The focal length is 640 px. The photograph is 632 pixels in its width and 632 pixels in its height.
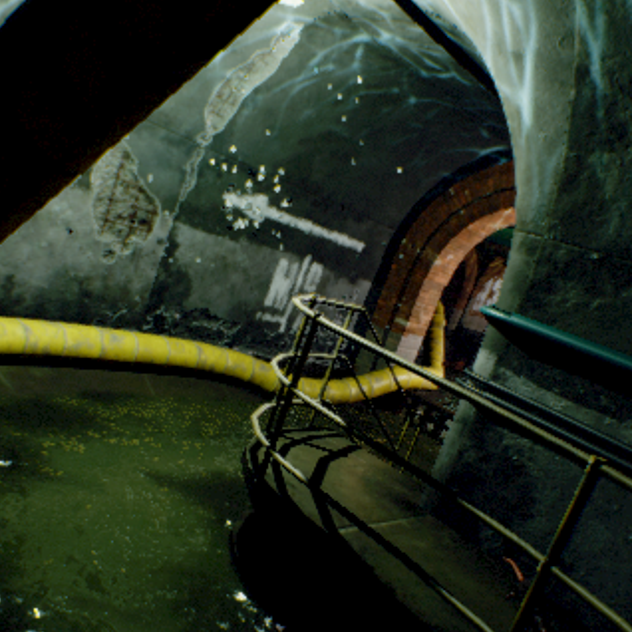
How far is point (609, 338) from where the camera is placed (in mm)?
4160

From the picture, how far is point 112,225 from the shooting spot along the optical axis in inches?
294

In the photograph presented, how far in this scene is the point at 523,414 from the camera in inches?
174

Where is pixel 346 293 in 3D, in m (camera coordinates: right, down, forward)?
(0.52, -0.33, 10.79)

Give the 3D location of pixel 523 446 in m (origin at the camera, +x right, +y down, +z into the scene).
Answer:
(1.48, 0.94, 4.46)

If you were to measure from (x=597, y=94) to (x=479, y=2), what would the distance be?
39.9 inches

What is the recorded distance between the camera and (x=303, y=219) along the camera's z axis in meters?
9.48

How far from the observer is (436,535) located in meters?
4.51

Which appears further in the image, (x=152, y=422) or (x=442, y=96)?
(x=442, y=96)

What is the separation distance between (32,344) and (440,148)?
6.24m

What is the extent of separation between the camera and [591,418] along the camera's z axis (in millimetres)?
4163

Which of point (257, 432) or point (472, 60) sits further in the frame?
point (472, 60)

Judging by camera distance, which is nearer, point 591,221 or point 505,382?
point 591,221

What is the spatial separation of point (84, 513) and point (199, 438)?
254cm

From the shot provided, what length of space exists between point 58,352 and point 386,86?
4.96 meters

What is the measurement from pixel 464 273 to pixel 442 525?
28.4 meters

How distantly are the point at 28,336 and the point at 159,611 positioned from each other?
3.55m

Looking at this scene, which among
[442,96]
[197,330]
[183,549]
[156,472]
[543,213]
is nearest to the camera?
[543,213]

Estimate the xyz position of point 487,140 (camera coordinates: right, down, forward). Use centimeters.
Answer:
(244, -244, 937)

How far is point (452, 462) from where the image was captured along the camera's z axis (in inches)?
190

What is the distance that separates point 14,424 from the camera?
5.85 m

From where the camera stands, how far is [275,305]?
383 inches

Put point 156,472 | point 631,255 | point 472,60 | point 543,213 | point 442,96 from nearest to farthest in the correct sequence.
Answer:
point 631,255 → point 543,213 → point 156,472 → point 472,60 → point 442,96
